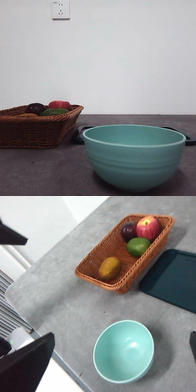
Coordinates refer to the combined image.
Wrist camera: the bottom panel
Would a 7 in advance of the TCP along its approach vector fall short of the basket at x=123, y=283?
yes
Give the straight-line distance between the green fruit at x=138, y=245 and the tool tip. Roughly is fine.
16 in
fingertips to the bowl at x=124, y=351 under 15 in?
yes
Check whether the end effector's approach axis comes within 1 in of the basket at x=123, y=283.
no
